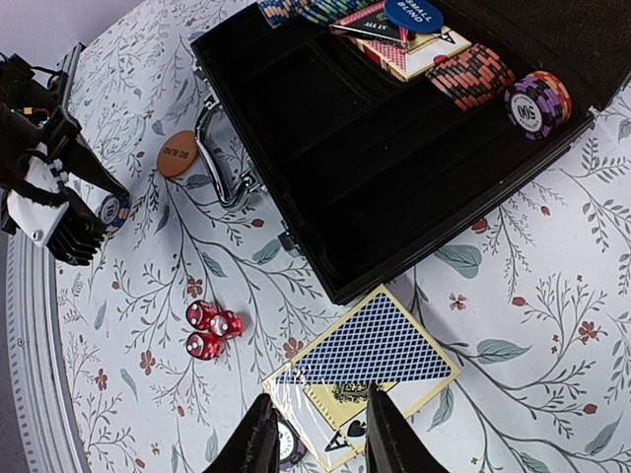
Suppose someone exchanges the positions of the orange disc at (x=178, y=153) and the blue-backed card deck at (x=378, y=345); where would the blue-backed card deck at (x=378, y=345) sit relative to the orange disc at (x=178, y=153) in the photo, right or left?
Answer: left
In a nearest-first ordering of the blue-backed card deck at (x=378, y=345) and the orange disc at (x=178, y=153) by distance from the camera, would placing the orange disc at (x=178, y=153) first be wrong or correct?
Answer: wrong
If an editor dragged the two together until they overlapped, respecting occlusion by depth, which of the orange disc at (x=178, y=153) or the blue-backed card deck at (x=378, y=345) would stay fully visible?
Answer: the blue-backed card deck
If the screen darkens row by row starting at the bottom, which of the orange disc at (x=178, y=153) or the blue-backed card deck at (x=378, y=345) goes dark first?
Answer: the blue-backed card deck
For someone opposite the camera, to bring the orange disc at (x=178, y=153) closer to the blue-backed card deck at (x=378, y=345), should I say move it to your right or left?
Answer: left
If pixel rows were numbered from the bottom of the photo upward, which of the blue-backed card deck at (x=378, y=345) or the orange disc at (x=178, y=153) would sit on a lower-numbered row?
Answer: the blue-backed card deck
